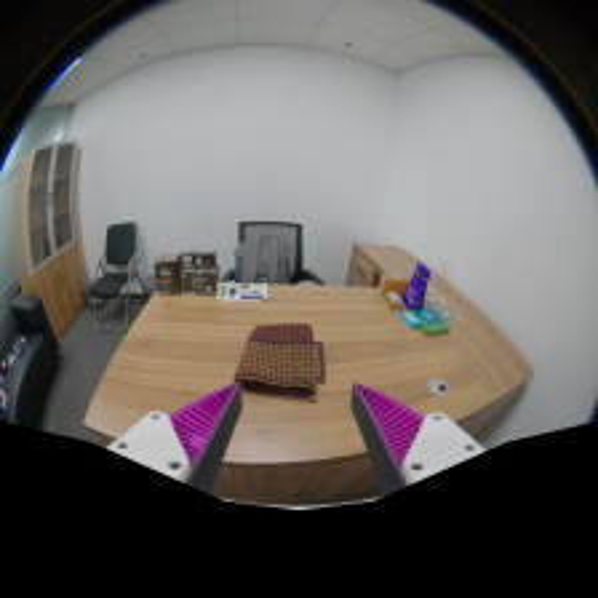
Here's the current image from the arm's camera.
Is the camera more than 3200 millimeters away from the point at column 150, row 238? (Y/N)
N
How far from the camera would you say the point at column 236, row 351 is in mm? Number only.
613
What distance separates the point at column 273, row 396 from the point at column 236, row 351 in mm? Number only.
180
What's the additional depth of the point at column 190, row 236 compared with the point at column 465, row 319 in mm? Number only.
909
Order the point at column 351, row 126 and the point at column 289, row 481 by distance to the camera: which is closest?
point at column 289, row 481
